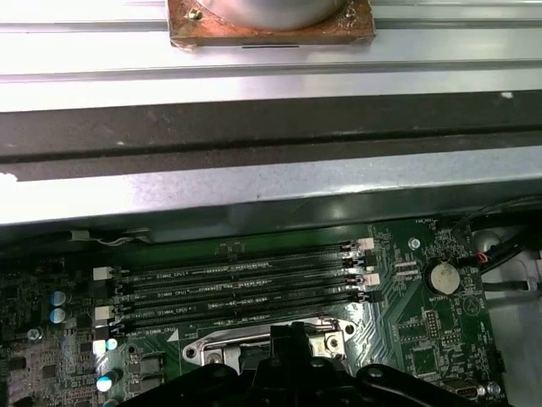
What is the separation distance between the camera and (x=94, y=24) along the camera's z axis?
0.785 ft

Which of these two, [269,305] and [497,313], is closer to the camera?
[269,305]

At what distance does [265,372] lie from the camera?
0.355ft

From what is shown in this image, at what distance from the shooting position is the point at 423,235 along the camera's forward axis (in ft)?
0.725

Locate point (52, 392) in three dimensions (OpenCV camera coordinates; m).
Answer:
(-0.115, 0.099, 0.177)

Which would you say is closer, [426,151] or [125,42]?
[426,151]

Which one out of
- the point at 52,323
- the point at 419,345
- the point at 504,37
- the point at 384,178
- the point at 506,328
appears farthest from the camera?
the point at 504,37

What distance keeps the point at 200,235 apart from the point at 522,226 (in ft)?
0.773

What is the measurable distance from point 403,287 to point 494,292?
0.267 feet

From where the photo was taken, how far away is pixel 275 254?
0.204 metres

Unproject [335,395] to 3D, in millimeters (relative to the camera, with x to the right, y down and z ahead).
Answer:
(20, 56, 99)

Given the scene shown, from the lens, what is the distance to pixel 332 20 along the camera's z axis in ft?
0.842

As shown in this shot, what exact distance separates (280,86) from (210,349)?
187mm

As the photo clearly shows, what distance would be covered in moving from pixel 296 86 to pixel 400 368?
0.205m

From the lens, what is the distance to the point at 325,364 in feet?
0.370

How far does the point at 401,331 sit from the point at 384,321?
0.042 feet

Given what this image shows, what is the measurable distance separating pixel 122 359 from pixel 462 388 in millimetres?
195

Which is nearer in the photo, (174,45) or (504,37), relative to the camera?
(174,45)

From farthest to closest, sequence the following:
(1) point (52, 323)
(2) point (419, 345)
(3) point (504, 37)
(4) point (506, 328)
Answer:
1. (3) point (504, 37)
2. (4) point (506, 328)
3. (2) point (419, 345)
4. (1) point (52, 323)

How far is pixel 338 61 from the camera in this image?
262 mm

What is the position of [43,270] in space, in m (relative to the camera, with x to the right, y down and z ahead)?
(-0.127, 0.036, 0.187)

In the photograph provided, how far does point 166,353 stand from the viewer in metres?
0.188

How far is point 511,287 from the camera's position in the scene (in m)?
0.239
